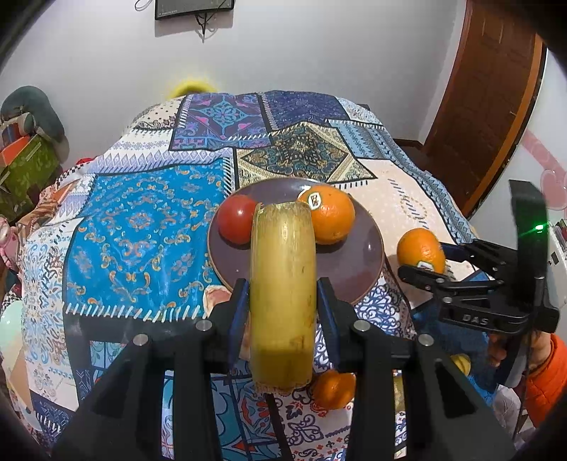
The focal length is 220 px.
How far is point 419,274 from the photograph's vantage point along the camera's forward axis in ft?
0.550

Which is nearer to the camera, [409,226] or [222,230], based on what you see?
[222,230]

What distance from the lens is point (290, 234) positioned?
110 mm

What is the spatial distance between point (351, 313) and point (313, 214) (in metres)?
0.134

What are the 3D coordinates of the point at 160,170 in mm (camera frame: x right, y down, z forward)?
(-208, -98, 314)

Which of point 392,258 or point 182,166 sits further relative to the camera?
point 182,166

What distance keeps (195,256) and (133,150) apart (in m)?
0.280

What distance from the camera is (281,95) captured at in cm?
52.4

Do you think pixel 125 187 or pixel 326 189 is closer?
pixel 326 189

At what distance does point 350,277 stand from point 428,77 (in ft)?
6.924

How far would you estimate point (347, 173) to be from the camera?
0.358 metres

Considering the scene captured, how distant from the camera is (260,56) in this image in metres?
0.940

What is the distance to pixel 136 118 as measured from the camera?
0.399m

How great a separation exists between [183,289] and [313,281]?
0.476 ft

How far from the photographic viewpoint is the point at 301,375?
0.095 metres

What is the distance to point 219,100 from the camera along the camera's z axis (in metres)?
0.457

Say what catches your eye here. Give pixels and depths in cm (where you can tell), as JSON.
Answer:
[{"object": "wooden door", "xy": [489, 106]}, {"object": "dark purple plate", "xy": [361, 259], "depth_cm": 22.8}, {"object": "patchwork cloth", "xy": [142, 227], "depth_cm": 22.4}, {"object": "red tomato", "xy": [236, 219], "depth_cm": 21.1}, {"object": "orange", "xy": [331, 213], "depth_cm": 21.0}]

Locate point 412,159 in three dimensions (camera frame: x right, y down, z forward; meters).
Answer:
(1.183, -0.640, 1.696)
